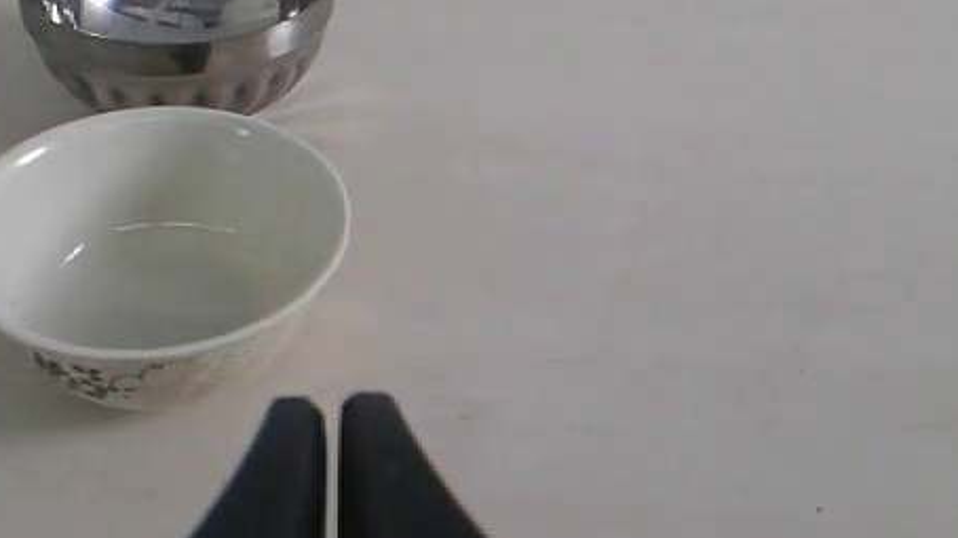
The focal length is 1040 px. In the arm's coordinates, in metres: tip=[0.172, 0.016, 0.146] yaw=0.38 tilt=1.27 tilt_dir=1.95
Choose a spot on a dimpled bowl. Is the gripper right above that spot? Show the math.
Dimpled bowl: at (176, 1)
Spot straight below the gripper: below the image
Offset right in the image ≈ -0.073 m
Offset up in the image ≈ 0.367 m
Image right, in the arm's axes = (cos(yaw), sin(yaw)) = (cos(0.38), sin(0.38)) = (0.929, 0.371)
Image up, in the arm's axes = (-sin(yaw), cos(yaw)) = (-0.371, 0.929)
Move = offset right * image right + offset up * image up = -0.073 * (0.929, 0.371) + 0.367 * (-0.371, 0.929) = (-0.204, 0.314) m
New position = tip + move = (0.172, 0.016) + (-0.204, 0.314) = (-0.032, 0.330) m
Distance to move = sqrt((-0.204)^2 + 0.314^2) = 0.374 m
Lined up (within 0.02 m)? 0.374 >= 0.02, so no
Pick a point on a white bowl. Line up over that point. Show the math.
White bowl: at (148, 247)
Spot straight below the gripper: below the image
Offset right in the image ≈ -0.067 m
Offset up in the image ≈ 0.222 m
Image right, in the arm's axes = (cos(yaw), sin(yaw)) = (cos(0.38), sin(0.38)) = (0.929, 0.371)
Image up, in the arm's axes = (-sin(yaw), cos(yaw)) = (-0.371, 0.929)
Move = offset right * image right + offset up * image up = -0.067 * (0.929, 0.371) + 0.222 * (-0.371, 0.929) = (-0.145, 0.181) m
New position = tip + move = (0.172, 0.016) + (-0.145, 0.181) = (0.027, 0.197) m
Distance to move = sqrt((-0.145)^2 + 0.181^2) = 0.232 m
Lined up before the move (within 0.02 m)? 0.232 >= 0.02, so no
